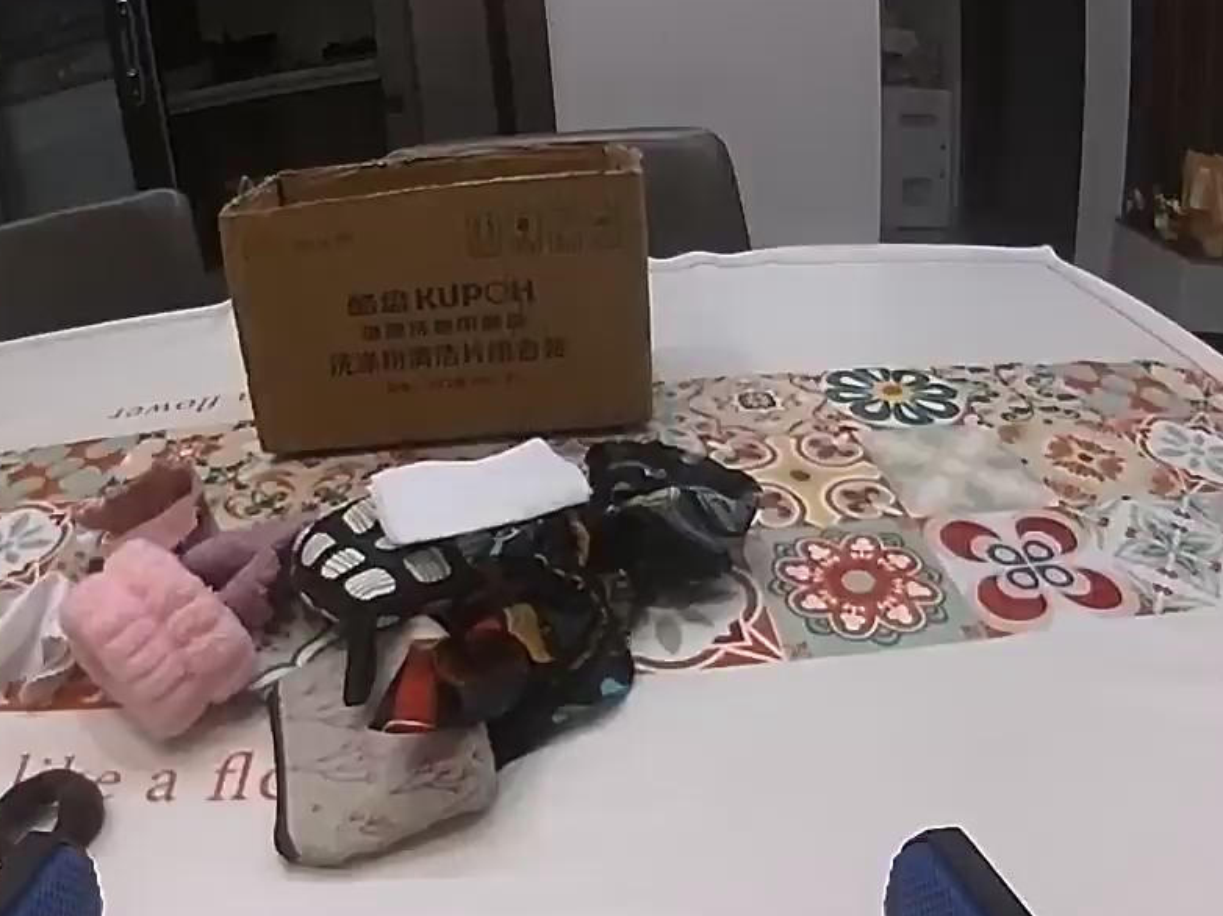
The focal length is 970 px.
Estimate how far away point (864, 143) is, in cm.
153.1
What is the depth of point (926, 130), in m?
3.25
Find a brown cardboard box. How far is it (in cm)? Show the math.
Pixel: (473, 296)
Endpoints: (234, 317), (646, 279)
Size in the image = sqrt((646 - 234)^2 + (317 - 279)^2) = 414 px
Actual size: about 22.9 cm
Distance = focal length * actual size / size in the image = 970 * 22.9 / 414 = 53.7 cm
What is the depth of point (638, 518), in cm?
39.5
